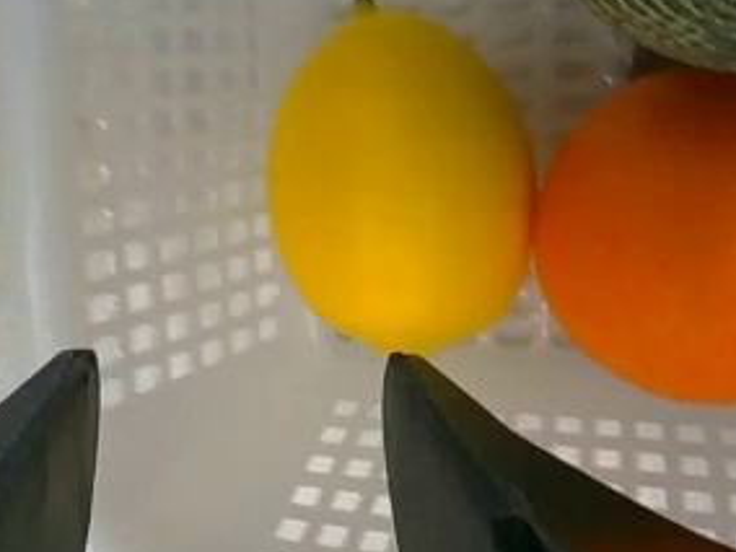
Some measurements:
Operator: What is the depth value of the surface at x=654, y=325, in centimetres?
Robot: The camera is 22.0 cm from the surface at x=654, y=325.
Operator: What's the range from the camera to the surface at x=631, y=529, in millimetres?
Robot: 87 mm.
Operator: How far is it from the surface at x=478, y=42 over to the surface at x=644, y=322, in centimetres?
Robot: My estimate is 10.3 cm.
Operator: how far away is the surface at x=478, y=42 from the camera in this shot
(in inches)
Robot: It's roughly 11.3 in from the lens.
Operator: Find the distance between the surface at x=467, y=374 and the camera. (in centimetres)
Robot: The camera is 30.5 cm from the surface at x=467, y=374.
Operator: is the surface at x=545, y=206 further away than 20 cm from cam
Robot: Yes.
